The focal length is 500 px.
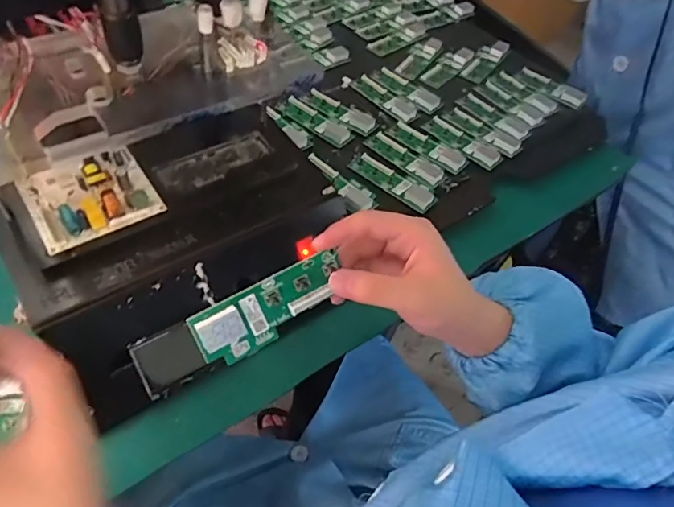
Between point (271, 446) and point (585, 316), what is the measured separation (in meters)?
0.37

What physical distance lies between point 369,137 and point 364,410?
341mm

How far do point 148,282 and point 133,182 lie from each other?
9.5 centimetres

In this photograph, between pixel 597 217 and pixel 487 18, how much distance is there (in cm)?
58.8

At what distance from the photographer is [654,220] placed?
73.3 cm

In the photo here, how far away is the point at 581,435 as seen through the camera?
0.761 feet

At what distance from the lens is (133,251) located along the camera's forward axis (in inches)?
14.48

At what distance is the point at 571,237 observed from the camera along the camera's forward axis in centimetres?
86.0

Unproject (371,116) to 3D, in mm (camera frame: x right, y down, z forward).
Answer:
(42, -167, 610)

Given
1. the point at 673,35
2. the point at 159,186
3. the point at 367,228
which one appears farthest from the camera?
the point at 673,35

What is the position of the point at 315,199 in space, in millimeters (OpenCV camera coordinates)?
(-19, -48, 437)

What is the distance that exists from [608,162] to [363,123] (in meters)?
0.32

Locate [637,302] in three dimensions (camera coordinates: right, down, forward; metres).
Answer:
(0.477, 0.078, 0.813)

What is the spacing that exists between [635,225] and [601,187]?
0.602 ft

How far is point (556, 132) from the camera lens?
0.64 m

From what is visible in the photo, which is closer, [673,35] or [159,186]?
[159,186]

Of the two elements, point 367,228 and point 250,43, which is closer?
point 367,228

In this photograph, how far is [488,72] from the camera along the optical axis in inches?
27.78

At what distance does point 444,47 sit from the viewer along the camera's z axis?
0.72 meters

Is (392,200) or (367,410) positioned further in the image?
(367,410)

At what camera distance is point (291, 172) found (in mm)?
437

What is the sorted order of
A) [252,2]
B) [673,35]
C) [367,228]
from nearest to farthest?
[367,228]
[252,2]
[673,35]

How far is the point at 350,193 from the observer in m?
0.52
